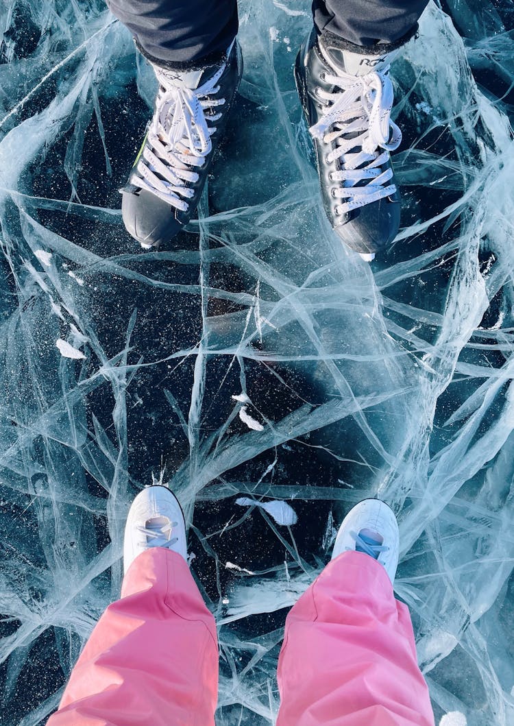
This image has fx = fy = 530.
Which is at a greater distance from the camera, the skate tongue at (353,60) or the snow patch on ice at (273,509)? the snow patch on ice
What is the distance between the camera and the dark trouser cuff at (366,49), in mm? roughly 559 mm
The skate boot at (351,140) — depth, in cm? roughly 69.3 cm
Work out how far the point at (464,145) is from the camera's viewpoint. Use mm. roughly 772 mm
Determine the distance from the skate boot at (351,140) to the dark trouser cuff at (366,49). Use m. roughly 0.140 m
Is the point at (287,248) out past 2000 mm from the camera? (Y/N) N
